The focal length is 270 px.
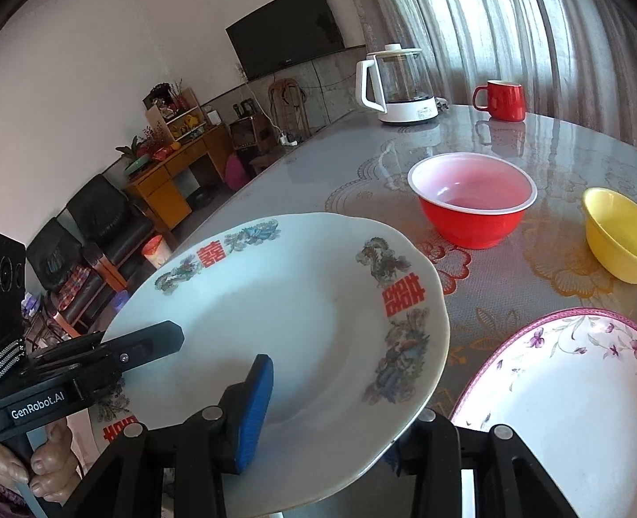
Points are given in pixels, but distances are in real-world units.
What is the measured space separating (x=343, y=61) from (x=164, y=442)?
2089 mm

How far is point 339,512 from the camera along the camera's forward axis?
9.6 cm

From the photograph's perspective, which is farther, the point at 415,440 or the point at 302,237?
the point at 302,237

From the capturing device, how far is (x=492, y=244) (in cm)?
19.0

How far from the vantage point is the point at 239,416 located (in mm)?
68

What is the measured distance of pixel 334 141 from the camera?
1.665ft

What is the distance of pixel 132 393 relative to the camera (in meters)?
0.109

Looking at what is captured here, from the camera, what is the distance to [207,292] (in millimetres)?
167

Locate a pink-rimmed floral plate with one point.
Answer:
[581, 405]

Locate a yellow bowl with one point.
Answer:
[625, 237]

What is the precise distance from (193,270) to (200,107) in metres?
3.120

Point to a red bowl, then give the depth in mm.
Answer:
(474, 202), 225 mm

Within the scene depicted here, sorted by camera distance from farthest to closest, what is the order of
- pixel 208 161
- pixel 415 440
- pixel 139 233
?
pixel 208 161
pixel 139 233
pixel 415 440

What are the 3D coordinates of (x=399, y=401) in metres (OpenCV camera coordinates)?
(0.025, 0.042, 0.071)

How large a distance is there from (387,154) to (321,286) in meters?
0.315

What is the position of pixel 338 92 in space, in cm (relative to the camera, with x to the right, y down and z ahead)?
(14.8, -125.2, 175.5)

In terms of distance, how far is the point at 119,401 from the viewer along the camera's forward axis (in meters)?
0.105

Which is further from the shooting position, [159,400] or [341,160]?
[341,160]

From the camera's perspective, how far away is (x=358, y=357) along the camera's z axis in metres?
0.110

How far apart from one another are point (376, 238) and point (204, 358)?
0.117m
